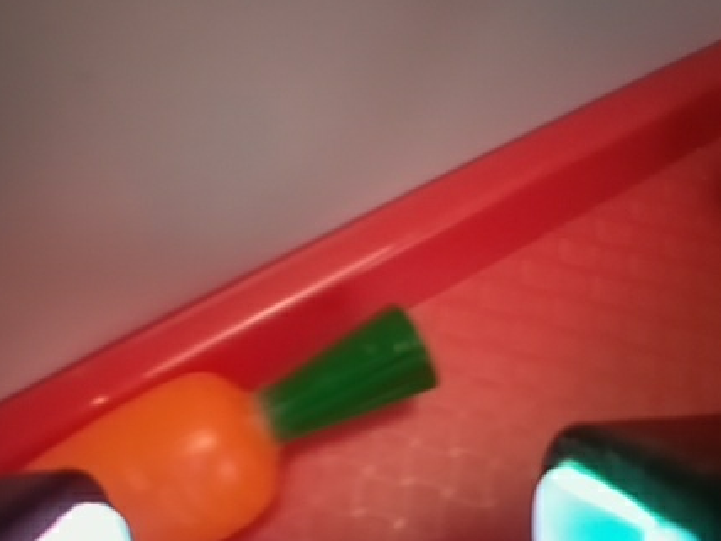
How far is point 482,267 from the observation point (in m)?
0.120

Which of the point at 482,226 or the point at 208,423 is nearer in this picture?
the point at 208,423

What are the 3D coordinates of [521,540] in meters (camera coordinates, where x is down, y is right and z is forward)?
(0.049, 0.029, 0.097)

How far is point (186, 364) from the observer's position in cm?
9.4

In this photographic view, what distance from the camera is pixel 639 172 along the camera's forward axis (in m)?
0.130

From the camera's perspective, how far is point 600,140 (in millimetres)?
120

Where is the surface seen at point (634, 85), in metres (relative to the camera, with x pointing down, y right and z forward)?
(-0.043, 0.063, 0.130)

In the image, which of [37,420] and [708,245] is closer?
[37,420]

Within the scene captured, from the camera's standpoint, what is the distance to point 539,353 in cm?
11.3

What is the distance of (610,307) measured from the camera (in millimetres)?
118

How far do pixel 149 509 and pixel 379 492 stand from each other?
0.042 m

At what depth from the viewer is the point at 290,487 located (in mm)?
99

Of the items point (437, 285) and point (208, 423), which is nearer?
point (208, 423)

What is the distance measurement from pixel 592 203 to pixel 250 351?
83 mm

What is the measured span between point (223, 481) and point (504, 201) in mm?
75

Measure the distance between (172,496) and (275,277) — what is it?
41 mm

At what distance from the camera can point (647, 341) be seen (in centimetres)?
11.5

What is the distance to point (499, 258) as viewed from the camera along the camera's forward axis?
0.121 meters

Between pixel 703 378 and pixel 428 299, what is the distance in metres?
0.059

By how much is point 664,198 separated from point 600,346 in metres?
0.042

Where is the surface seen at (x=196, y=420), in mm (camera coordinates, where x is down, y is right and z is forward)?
(22, -24, 81)
